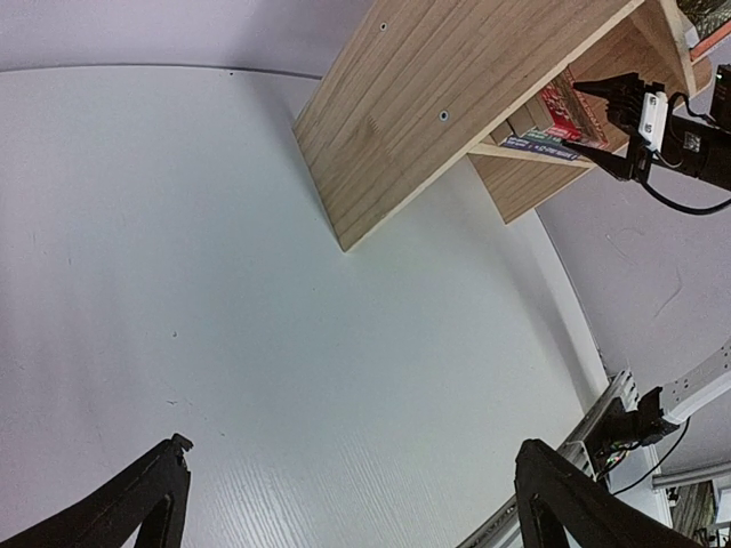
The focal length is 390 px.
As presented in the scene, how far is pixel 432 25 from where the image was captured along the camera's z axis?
30.2 centimetres

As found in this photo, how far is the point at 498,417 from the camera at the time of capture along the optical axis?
488 millimetres

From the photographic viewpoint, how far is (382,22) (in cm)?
34.8

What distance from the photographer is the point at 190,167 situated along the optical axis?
0.405 metres

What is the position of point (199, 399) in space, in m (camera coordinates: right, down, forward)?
(-0.138, 0.116, 0.313)

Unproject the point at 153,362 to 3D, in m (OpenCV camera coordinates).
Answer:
(-0.177, 0.083, 0.305)

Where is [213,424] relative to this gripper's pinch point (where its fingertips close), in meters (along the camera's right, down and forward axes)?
(-0.125, 0.085, 0.216)

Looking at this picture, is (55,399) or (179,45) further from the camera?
(179,45)

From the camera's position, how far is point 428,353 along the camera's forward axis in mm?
471

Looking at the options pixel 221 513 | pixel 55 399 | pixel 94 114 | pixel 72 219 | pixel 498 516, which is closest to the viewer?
pixel 55 399

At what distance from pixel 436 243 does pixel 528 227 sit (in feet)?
1.001

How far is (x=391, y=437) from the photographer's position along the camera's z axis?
0.394 m

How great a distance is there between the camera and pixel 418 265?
0.526m

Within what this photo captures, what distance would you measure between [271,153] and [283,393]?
0.967ft

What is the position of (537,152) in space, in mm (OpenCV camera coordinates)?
(201, -127, 385)

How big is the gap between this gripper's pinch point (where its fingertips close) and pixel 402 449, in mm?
340

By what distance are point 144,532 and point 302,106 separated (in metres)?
0.561

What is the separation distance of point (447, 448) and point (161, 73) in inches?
23.81

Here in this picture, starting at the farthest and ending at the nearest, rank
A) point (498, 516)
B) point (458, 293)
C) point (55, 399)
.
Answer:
point (458, 293)
point (498, 516)
point (55, 399)

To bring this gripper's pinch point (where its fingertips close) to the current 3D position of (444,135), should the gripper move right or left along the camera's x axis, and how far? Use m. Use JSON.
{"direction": "right", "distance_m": 0.079}

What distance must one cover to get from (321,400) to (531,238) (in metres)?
0.571

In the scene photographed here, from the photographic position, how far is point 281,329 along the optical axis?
0.385 meters

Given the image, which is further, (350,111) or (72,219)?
(350,111)

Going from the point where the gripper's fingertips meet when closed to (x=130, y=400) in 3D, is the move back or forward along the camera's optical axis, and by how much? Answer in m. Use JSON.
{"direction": "forward", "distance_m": 0.187}

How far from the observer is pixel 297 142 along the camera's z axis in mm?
508

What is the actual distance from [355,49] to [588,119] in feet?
0.910

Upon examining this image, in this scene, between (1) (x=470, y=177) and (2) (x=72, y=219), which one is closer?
(2) (x=72, y=219)
